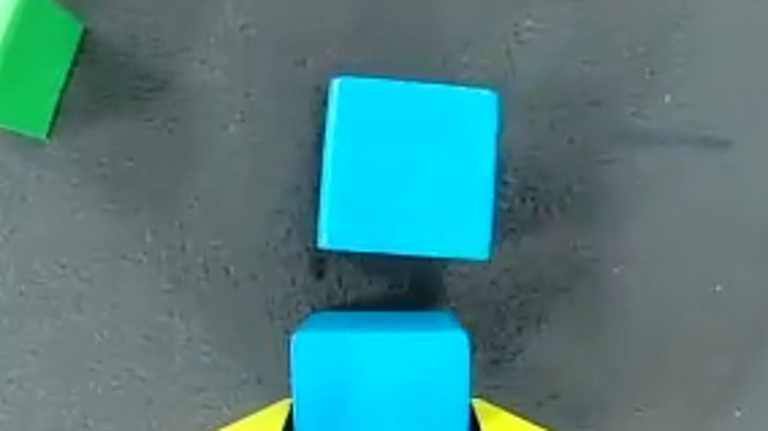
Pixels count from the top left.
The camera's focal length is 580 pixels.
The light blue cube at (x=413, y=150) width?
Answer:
about 29 mm
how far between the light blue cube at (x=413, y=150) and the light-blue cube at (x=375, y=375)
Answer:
about 38 mm
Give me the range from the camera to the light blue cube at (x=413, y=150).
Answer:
about 97 mm
